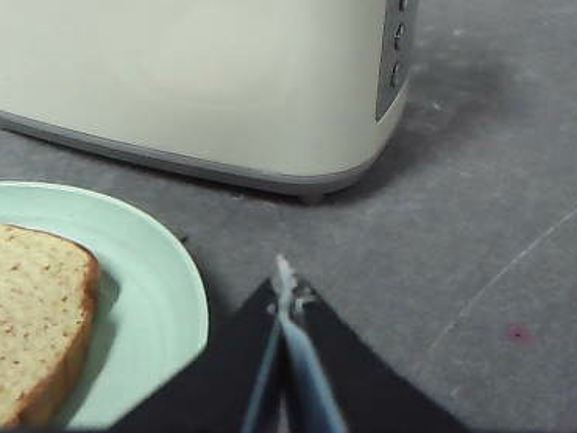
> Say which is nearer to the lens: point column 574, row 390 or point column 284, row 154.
point column 574, row 390
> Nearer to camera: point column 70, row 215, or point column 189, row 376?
point column 189, row 376
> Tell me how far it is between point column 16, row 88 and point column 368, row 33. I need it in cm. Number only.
19.6
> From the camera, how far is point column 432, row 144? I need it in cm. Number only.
42.5
